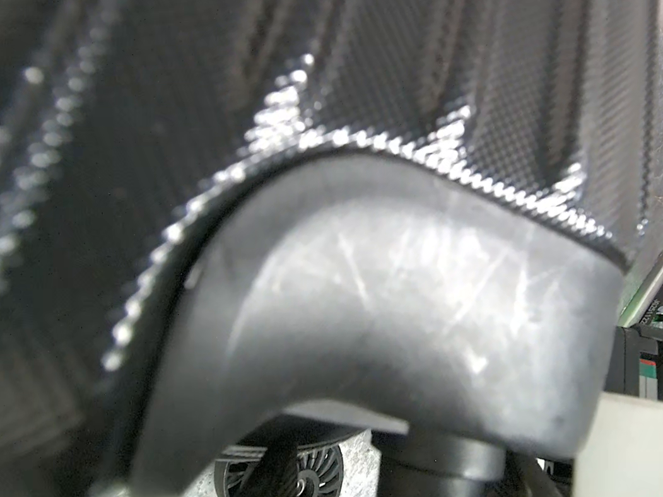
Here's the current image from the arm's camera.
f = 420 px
need distance point 285,40 to point 72,16
(Unit: cm) Roughly is fine. Digits only.

2

What's the distance to point 285,40 from the camera position (cm)? Roughly is fine. Digits only.

5

How far is point 527,161 to point 460,130 (cm)? Roughly is fine. Digits only.

1

Along the viewing direction, how far away is point 245,144 (cm)? Roughly is fine. Digits only.

5

Tell me the distance from the viewpoint to point 72,16. (Unit: cm) Roughly is fine. Digits only.

5

